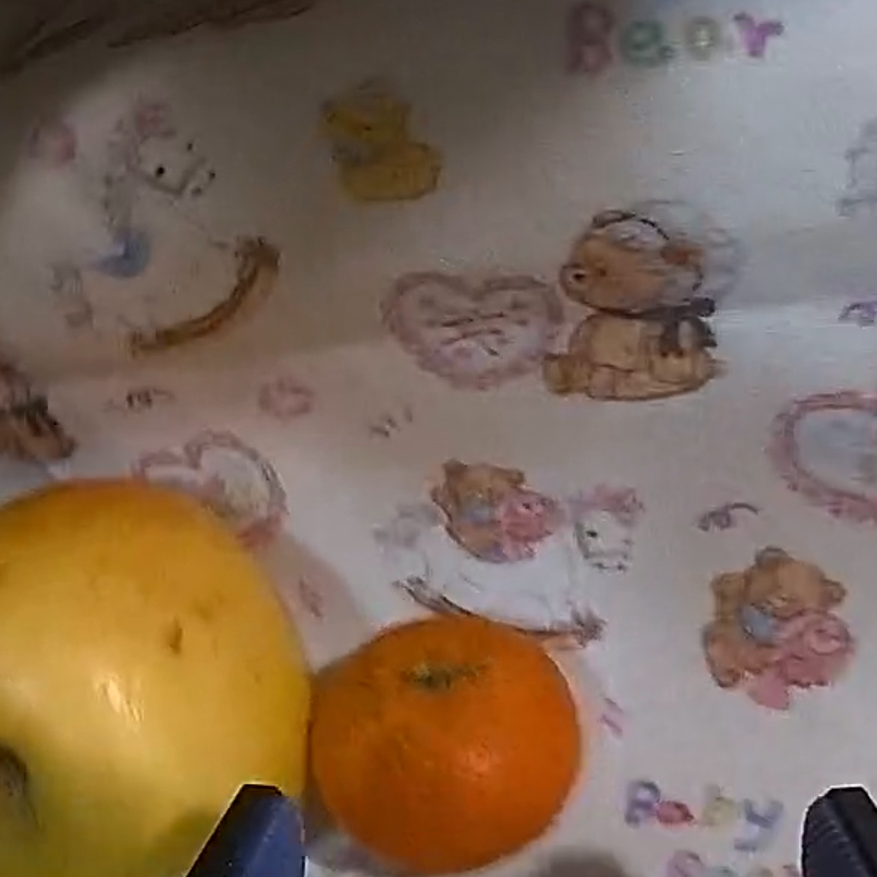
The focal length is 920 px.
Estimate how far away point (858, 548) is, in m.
0.165
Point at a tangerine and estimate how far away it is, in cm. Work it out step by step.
Position in the image: (443, 743)
Edge pixels: (307, 752), (581, 736)
Size in pixels = sqrt((581 - 307)**2 + (752 - 736)**2) = 274 px
Actual size ~ 5.0 cm
Depth = focal length * actual size / size in pixels = 920 * 5.0 / 274 = 16.8 cm
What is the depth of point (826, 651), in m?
0.178
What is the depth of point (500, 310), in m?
0.139
